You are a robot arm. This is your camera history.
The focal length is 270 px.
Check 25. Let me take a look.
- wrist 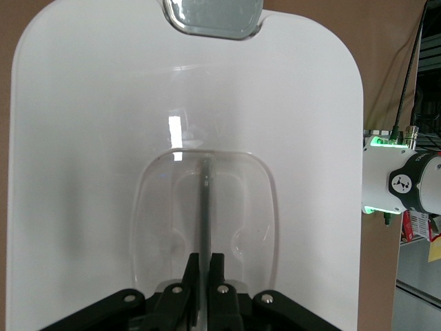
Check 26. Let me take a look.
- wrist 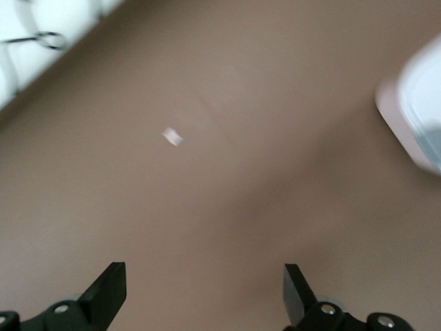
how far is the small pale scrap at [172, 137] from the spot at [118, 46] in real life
about 21.0 centimeters

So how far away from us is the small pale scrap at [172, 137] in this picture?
about 55.7 centimeters

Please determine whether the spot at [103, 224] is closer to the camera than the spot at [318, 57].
no

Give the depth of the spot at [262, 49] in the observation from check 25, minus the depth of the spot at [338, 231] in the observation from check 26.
-38.4 centimeters

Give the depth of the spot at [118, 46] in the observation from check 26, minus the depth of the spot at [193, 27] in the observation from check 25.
36.0 centimeters

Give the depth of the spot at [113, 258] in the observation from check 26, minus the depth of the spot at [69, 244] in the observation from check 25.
45.7 centimeters

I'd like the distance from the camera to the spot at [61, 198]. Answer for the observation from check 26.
about 60.2 centimeters

